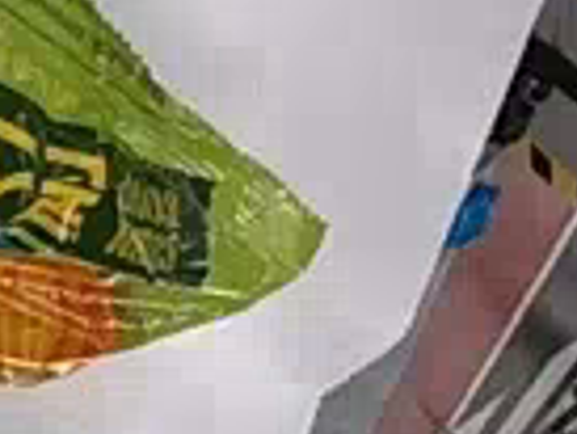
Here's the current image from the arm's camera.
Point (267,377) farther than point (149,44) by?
around 13.2 inches
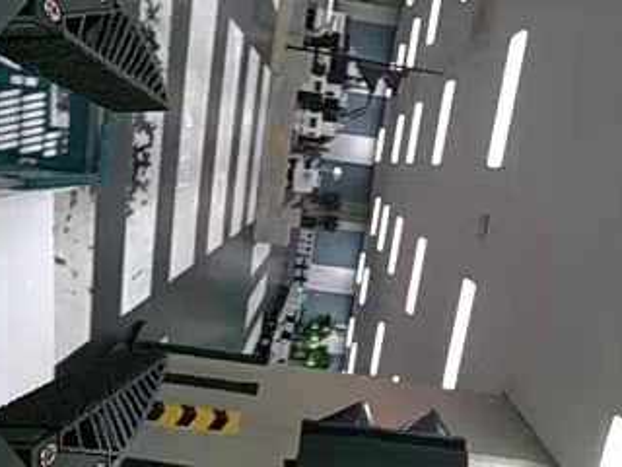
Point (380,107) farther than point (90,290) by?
around 423.8 inches
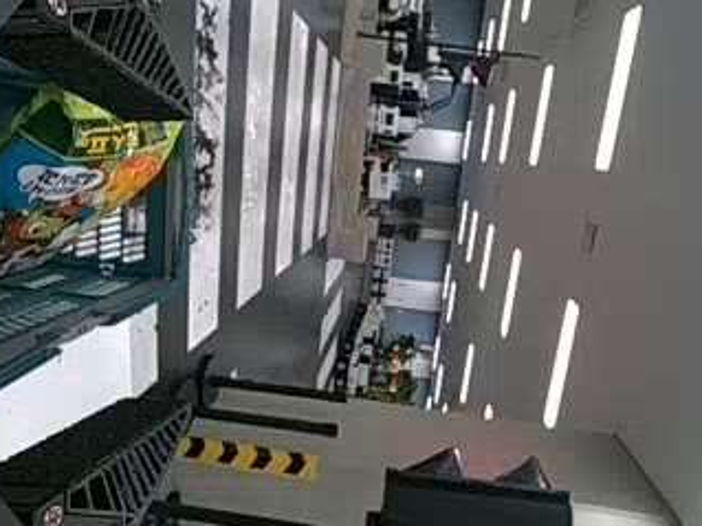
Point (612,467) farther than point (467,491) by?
around 36.8 inches
